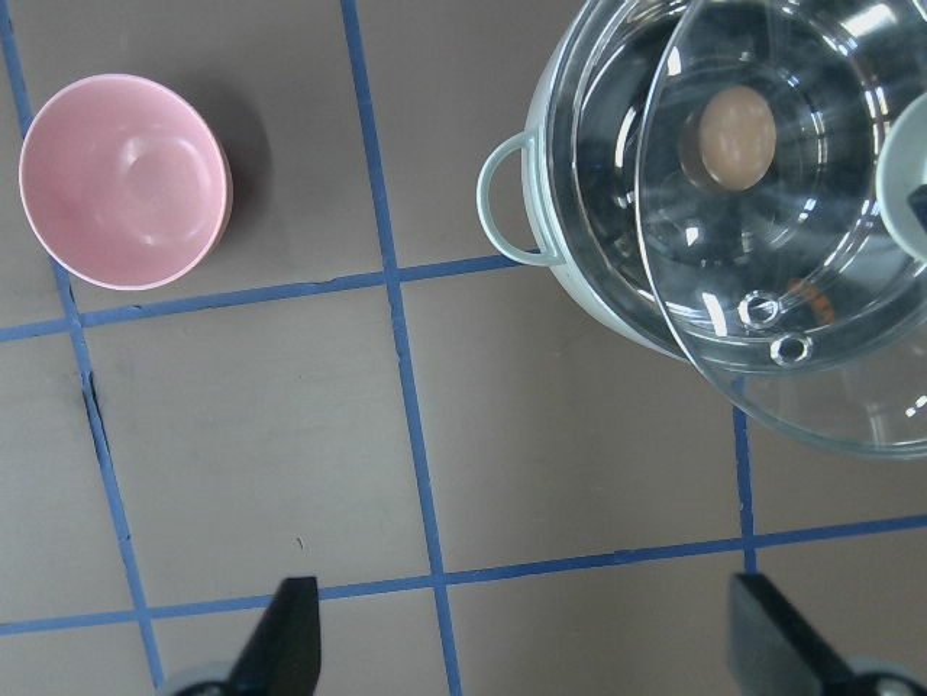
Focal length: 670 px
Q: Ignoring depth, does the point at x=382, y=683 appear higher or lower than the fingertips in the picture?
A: Lower.
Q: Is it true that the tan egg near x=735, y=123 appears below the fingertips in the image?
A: No.
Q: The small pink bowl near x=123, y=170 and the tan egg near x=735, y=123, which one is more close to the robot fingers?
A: The tan egg.
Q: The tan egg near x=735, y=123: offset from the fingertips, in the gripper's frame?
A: Right by 14.3 cm, up by 16.4 cm, forward by 24.7 cm.
